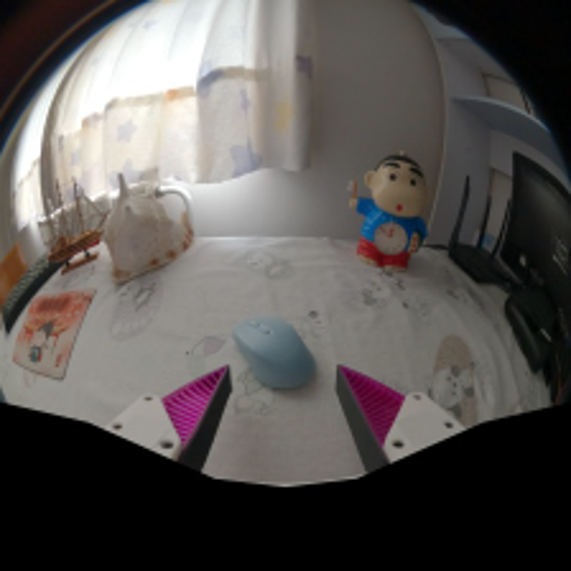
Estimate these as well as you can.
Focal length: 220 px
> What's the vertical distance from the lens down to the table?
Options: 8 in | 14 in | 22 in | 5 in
8 in
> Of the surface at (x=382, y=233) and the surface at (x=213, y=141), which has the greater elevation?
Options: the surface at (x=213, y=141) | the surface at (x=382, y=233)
the surface at (x=213, y=141)
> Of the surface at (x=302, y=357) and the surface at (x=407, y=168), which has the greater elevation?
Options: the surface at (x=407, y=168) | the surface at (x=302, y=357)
the surface at (x=407, y=168)
